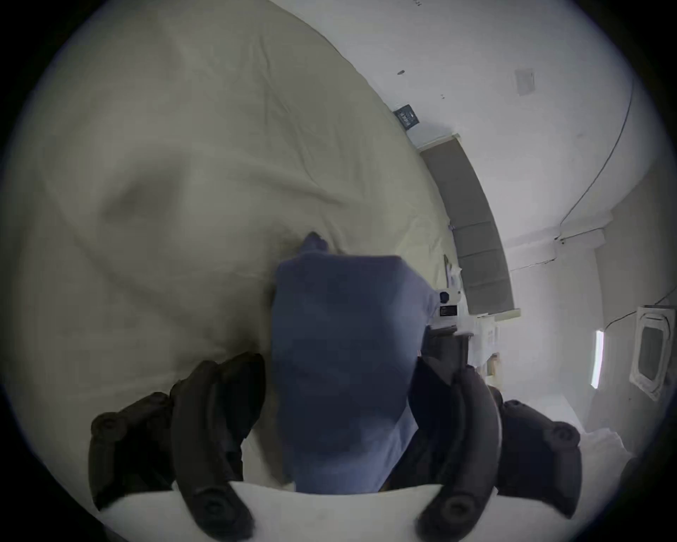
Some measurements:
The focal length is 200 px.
Between point x=370, y=98 and point x=509, y=317, the more distant from the lens is point x=509, y=317.
The segment joining point x=457, y=138 and point x=370, y=98 has a length of 93.5 centimetres.
Comparing point x=447, y=172 with point x=501, y=196, the object at greater depth is point x=501, y=196.
